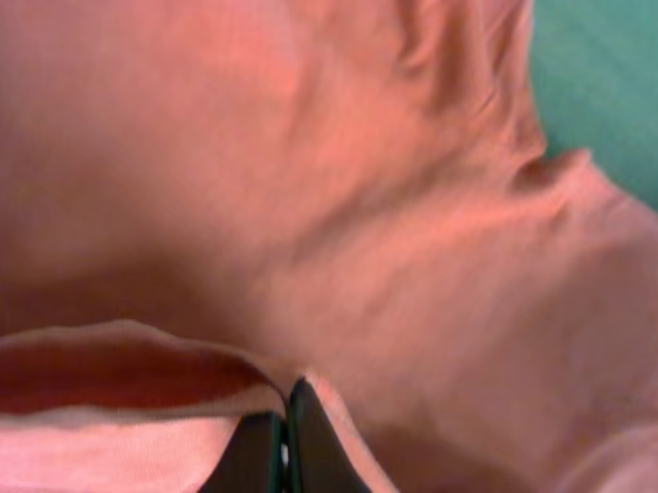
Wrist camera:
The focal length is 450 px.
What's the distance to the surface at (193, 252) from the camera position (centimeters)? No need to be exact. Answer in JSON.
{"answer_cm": 16}
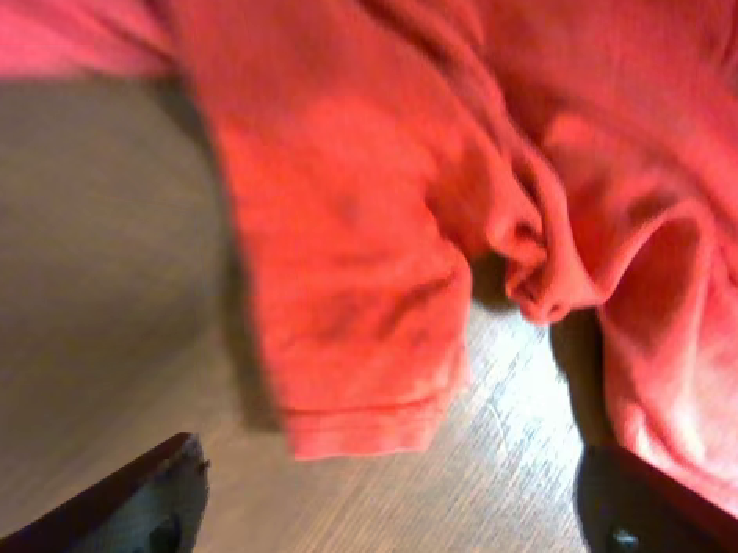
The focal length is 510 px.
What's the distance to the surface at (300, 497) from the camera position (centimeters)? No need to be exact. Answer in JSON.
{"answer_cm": 18}
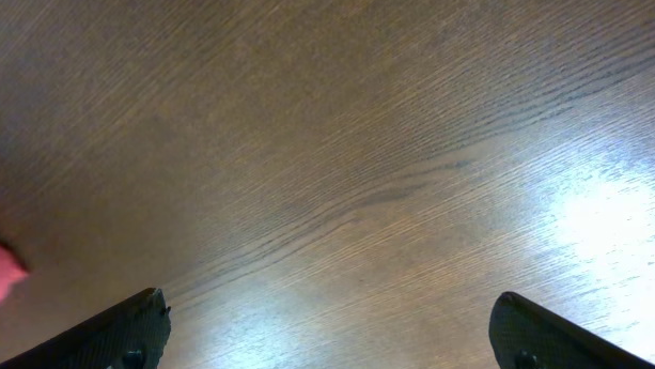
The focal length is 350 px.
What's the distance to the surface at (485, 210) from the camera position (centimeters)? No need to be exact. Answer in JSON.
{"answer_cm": 27}
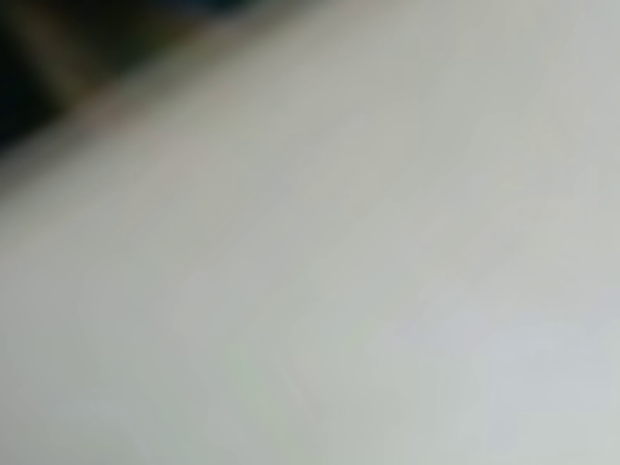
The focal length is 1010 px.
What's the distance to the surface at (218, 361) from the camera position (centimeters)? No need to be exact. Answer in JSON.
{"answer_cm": 73}
